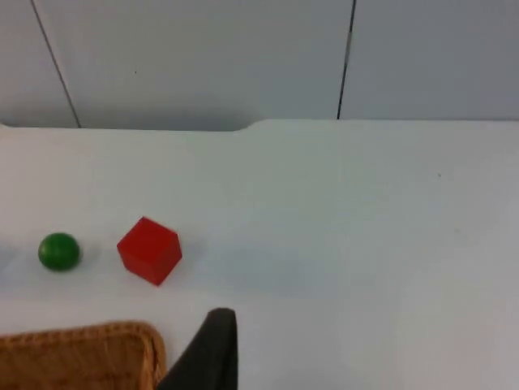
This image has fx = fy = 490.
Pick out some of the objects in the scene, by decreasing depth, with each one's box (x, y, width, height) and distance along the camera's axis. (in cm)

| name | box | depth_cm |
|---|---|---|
| green ball | [38, 232, 42, 39] | 54.7 |
| red cube | [117, 217, 65, 69] | 53.0 |
| brown wicker basket | [0, 322, 165, 68] | 46.7 |

